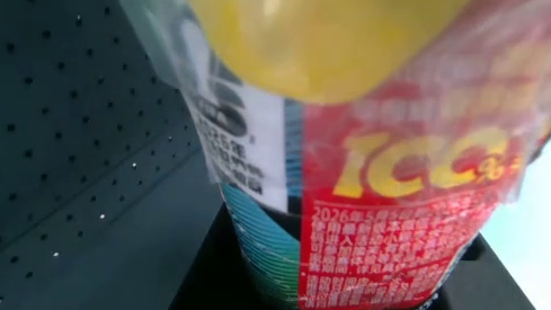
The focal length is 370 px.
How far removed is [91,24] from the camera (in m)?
0.29

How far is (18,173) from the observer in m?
0.28

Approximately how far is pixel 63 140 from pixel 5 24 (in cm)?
9.4

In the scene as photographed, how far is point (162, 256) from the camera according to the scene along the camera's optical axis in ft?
1.12

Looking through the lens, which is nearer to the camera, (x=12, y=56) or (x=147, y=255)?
(x=12, y=56)

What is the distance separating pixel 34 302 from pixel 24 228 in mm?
65

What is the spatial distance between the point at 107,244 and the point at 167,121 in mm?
136

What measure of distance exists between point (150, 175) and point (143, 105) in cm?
8.2

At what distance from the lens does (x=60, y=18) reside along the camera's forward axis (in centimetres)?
27.1

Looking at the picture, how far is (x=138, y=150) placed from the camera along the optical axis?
1.250 feet

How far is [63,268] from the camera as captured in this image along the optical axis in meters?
0.34

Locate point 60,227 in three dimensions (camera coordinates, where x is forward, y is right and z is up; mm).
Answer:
(330, -185, -63)

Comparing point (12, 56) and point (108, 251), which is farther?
point (108, 251)

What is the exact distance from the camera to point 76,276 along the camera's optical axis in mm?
332

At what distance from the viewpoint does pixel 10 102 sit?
0.26 metres

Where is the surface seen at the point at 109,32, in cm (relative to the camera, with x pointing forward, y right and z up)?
(30.8, -13.2, 9.9)

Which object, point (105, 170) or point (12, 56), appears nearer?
point (12, 56)

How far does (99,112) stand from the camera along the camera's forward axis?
326 mm

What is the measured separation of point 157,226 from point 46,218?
9.3cm

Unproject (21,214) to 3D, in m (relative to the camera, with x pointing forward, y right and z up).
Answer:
(0.296, -0.195, -0.046)

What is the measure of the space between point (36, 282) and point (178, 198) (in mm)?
141
